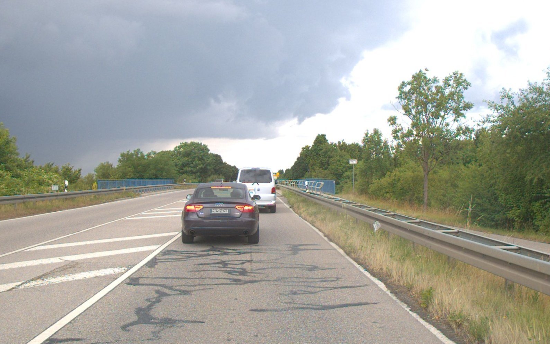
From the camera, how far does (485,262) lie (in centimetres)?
663

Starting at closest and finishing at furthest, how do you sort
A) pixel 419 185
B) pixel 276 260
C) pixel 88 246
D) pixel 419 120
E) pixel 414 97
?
pixel 276 260 < pixel 88 246 < pixel 419 120 < pixel 414 97 < pixel 419 185

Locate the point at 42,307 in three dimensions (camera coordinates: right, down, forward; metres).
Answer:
(-2.76, 1.53, 6.62)

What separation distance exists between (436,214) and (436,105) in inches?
243

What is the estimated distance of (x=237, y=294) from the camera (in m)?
7.62

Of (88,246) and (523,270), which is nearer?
(523,270)

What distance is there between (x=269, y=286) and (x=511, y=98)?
10.4m

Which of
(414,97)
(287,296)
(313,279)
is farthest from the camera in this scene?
(414,97)

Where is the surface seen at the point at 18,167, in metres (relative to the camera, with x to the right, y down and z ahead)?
(-15.48, -0.28, 33.78)

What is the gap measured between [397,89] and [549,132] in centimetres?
1221

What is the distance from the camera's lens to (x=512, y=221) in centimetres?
1915

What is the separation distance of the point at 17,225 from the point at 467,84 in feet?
62.3

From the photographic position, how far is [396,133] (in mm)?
25554

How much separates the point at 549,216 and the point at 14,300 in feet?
44.4

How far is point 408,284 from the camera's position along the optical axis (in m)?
7.84

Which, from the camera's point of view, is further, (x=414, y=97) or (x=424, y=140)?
(x=414, y=97)

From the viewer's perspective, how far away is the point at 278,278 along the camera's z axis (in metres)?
8.66

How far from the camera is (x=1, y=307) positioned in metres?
6.59

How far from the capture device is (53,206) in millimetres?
25595

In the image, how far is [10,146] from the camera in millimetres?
32412

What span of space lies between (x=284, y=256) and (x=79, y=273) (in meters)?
4.10

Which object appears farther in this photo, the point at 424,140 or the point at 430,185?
the point at 430,185

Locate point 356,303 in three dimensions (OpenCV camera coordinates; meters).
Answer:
(1.03, 1.58, 7.08)
